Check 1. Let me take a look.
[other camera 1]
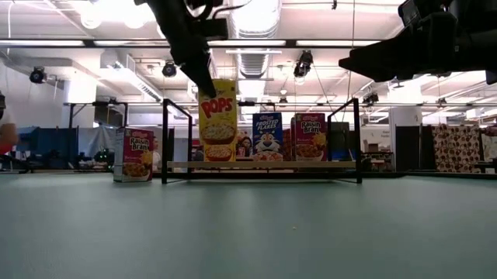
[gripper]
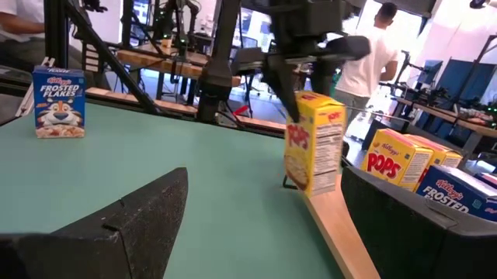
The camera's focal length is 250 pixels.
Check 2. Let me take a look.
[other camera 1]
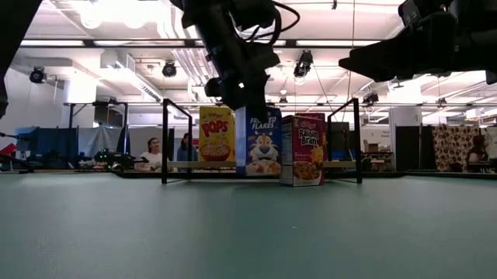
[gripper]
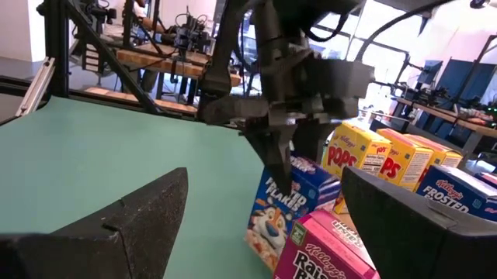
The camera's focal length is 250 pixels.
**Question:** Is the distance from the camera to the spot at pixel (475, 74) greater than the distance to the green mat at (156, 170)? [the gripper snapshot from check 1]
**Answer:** yes

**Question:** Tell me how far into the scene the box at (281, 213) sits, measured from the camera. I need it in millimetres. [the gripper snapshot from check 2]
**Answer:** 271

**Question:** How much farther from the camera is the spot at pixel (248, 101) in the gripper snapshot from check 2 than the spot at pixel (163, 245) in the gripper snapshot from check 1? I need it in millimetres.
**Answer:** 152

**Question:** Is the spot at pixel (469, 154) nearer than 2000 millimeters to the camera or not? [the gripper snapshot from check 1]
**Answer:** no

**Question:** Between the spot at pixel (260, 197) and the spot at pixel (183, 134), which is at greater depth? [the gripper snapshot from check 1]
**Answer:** spot at pixel (183, 134)

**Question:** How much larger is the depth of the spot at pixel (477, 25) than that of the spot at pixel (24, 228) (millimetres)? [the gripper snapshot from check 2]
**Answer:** 3034

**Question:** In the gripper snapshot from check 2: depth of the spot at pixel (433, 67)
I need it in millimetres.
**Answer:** 3578

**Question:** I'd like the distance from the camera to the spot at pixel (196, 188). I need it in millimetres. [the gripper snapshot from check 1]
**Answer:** 474

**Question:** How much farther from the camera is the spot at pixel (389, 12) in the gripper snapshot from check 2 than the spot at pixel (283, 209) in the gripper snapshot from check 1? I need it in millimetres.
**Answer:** 2964

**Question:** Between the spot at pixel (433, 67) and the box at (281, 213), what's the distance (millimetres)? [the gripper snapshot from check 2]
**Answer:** 4379

